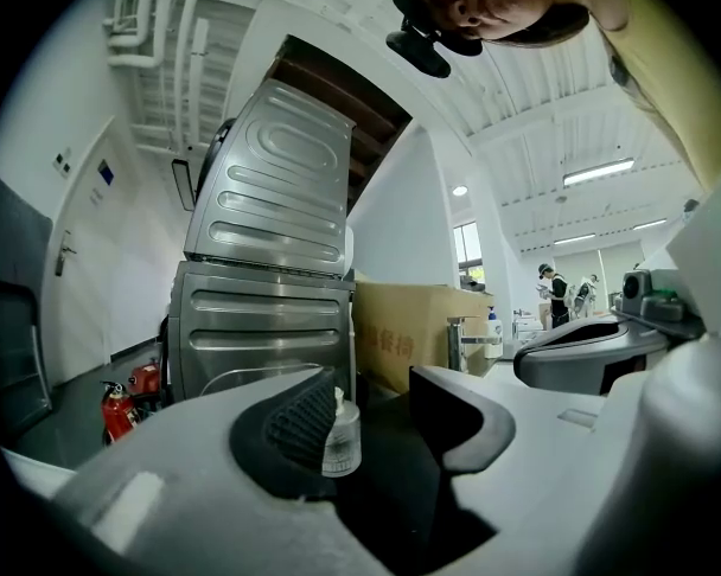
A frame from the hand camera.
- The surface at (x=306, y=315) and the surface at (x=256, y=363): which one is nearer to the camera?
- the surface at (x=256, y=363)
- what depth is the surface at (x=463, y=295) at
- 0.571 meters
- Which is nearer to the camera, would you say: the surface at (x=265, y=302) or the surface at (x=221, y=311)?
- the surface at (x=221, y=311)
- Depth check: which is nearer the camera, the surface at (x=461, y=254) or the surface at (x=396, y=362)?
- the surface at (x=396, y=362)
